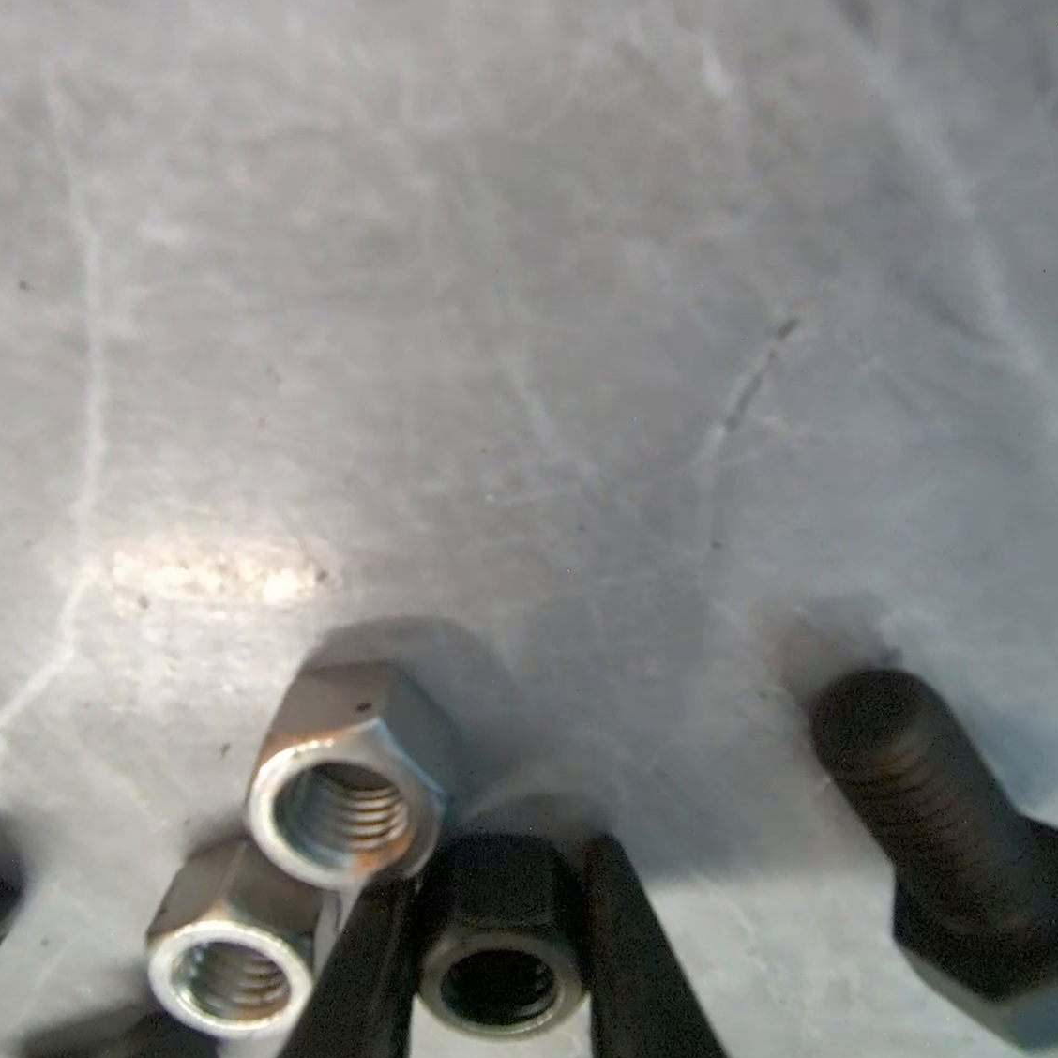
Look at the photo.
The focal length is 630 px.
Tell me how far into the scene the small silver nut at (325, 785) sits, measured from the camera. (Unit: mm)
83 millimeters
Verify: width of the small silver nut at (325, 785) > 10 millimeters?
yes
